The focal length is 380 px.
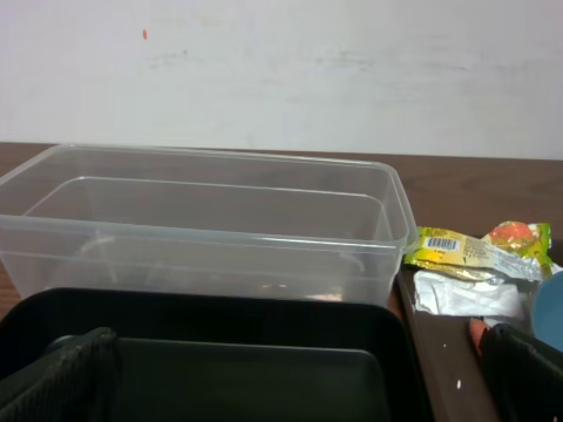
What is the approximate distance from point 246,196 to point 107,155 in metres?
0.137

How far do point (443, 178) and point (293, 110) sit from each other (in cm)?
24.6

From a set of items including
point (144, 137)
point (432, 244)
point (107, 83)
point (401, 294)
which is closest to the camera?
point (401, 294)

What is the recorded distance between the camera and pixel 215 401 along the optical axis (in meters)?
0.248

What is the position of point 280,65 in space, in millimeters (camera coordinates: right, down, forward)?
(0, -211, 550)

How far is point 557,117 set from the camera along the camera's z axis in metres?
0.572

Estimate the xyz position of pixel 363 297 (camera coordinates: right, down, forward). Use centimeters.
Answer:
(5.9, 6.2, 27.1)

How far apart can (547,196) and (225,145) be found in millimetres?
478

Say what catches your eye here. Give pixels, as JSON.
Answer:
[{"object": "tub", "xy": [195, 223]}]

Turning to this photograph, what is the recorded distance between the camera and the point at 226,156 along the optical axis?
0.357 m

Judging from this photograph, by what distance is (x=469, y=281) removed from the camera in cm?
32.4

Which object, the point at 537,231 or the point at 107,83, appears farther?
the point at 107,83

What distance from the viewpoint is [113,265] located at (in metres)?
0.273

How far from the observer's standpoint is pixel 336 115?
1.918 ft

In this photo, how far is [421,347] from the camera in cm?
28.3

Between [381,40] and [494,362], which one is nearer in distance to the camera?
[494,362]

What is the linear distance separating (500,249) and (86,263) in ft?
1.178

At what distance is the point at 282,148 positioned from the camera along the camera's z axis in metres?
0.616
